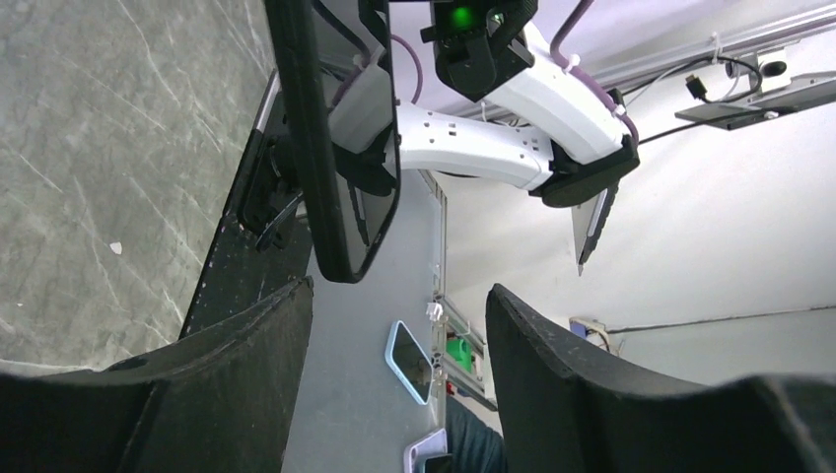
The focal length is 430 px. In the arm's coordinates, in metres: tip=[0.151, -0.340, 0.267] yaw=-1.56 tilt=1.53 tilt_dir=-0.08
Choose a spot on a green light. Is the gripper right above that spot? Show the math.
Green light: pixel (459, 22)
Going straight down, the gripper lands at: (18, 374)
Gap right in the picture ≈ 0.037 m
Gap up in the picture ≈ 0.215 m
Picture right, in the arm's axes = (cos(yaw), sin(yaw)) = (cos(-1.56), sin(-1.56)) = (0.011, -1.000)
Picture up, in the arm's axes = (-sin(yaw), cos(yaw)) = (1.000, 0.011)
Move = gap right × picture right + gap up × picture up = 0.037 × (0.011, -1.000) + 0.215 × (1.000, 0.011) = (0.215, -0.035) m
Goal = tip + move = (0.151, -0.340) + (0.215, -0.035) = (0.366, -0.375) m
Distance to move = √(0.215² + (-0.035)²) = 0.218 m
Lined up (within 0.02 m)? 0.218 ≥ 0.02, so no
